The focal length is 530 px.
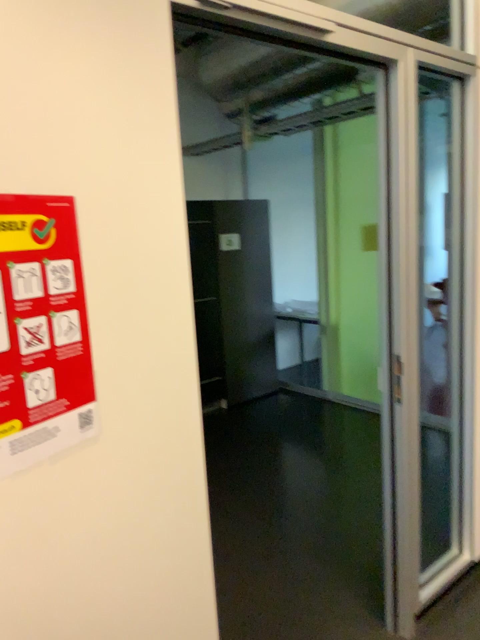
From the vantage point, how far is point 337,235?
465 centimetres

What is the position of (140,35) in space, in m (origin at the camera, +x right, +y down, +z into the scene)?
(-0.19, -0.53, 1.01)

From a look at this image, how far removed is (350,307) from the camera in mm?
4695

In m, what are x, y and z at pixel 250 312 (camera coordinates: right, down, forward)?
(0.10, 0.00, 4.84)

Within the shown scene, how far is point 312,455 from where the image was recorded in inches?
150

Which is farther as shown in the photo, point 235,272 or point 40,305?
point 235,272

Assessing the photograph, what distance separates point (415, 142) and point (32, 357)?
4.90 feet

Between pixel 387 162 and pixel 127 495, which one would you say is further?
pixel 387 162

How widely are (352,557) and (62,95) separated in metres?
2.47

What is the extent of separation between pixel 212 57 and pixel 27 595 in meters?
3.31

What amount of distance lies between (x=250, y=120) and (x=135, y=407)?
140 inches

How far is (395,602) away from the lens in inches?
78.7

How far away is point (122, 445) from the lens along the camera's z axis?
1012 millimetres

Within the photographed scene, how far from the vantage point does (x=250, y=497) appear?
127 inches

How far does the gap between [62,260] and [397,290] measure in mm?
1283

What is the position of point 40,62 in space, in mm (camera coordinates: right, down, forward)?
(-311, -392, 826)

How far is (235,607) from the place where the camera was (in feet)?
7.36

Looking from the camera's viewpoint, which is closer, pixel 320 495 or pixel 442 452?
pixel 442 452

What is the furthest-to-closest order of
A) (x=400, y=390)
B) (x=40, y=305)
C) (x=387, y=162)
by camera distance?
(x=400, y=390), (x=387, y=162), (x=40, y=305)

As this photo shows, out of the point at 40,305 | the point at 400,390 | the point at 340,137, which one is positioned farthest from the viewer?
the point at 340,137

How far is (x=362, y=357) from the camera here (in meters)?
4.67

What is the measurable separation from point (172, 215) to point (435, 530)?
5.48ft

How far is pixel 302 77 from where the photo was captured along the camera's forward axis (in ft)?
10.4
